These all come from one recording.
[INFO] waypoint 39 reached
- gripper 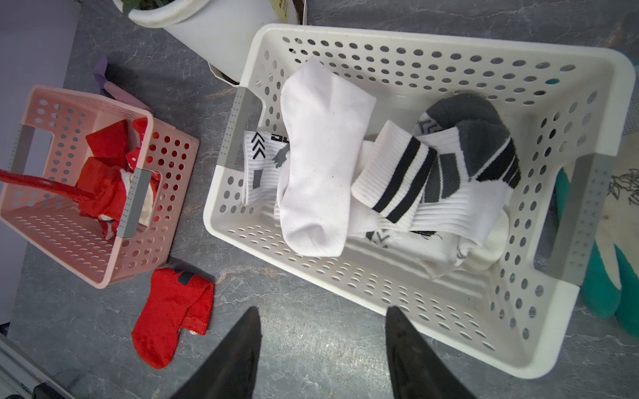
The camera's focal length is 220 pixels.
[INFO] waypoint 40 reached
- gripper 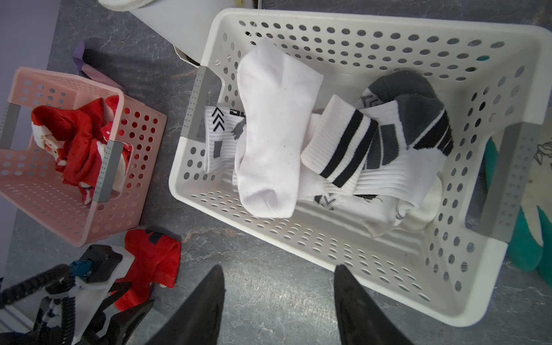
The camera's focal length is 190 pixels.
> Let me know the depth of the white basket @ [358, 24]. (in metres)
0.175
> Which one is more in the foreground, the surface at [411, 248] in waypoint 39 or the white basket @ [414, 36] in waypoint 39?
white basket @ [414, 36] in waypoint 39
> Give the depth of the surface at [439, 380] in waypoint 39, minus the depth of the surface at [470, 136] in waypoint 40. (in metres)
-0.121
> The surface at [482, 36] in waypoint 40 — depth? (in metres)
0.149
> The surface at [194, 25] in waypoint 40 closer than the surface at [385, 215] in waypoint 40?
nope
